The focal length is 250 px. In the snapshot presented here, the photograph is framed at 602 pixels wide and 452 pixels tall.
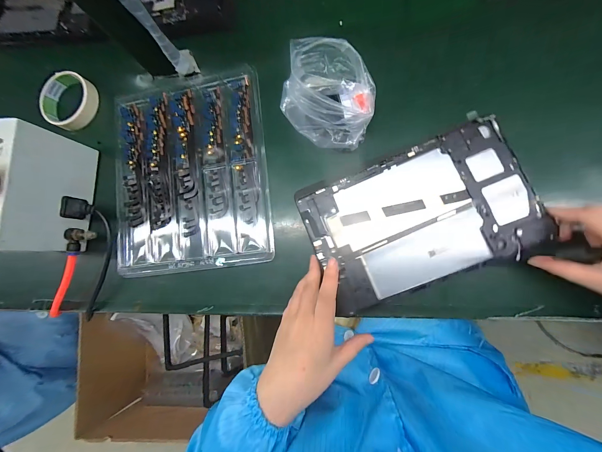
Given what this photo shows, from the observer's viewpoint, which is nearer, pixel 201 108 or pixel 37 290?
pixel 201 108

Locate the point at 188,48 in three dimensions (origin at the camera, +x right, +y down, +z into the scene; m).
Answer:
(-0.169, -0.267, 0.381)

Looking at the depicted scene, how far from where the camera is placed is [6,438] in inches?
23.63

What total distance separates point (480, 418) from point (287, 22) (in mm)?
529

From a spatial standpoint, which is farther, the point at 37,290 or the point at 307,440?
the point at 37,290

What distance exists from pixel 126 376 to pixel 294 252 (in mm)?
678

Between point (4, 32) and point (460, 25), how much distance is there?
71.0 cm

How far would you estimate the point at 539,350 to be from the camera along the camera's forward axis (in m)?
0.891

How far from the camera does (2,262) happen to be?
1.367 ft

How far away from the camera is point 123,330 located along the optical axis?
67.4 centimetres

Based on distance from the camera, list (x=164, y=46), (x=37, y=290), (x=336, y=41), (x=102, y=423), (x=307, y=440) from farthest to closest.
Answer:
(x=102, y=423) > (x=37, y=290) > (x=164, y=46) > (x=336, y=41) > (x=307, y=440)

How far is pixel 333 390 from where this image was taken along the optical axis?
30.5cm

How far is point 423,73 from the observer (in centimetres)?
34.0

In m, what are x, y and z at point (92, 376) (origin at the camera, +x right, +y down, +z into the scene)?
(-0.493, 0.357, 0.600)

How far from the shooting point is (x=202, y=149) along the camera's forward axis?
36.2 cm

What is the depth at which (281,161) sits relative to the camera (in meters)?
0.351

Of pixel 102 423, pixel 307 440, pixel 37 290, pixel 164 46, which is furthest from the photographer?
pixel 102 423

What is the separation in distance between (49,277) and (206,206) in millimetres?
345

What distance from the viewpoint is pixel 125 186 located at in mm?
370

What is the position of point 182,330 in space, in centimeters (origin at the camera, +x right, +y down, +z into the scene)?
(-34.6, 30.5, 73.8)

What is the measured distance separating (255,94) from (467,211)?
31.4cm

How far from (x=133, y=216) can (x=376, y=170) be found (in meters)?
0.347
